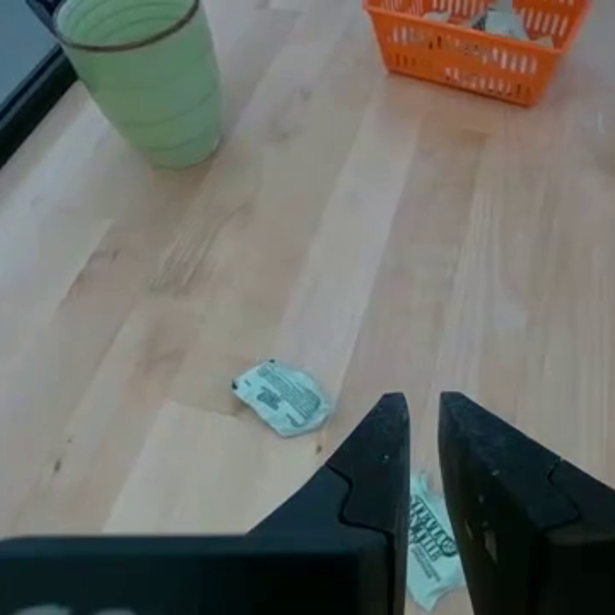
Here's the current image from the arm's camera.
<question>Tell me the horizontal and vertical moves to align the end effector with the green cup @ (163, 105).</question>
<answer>Left 0.138 m, up 0.061 m</answer>
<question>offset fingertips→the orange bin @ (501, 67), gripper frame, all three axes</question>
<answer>Right 0.084 m, up 0.086 m, forward 0.328 m</answer>
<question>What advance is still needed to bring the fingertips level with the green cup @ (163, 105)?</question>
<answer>0.269 m</answer>
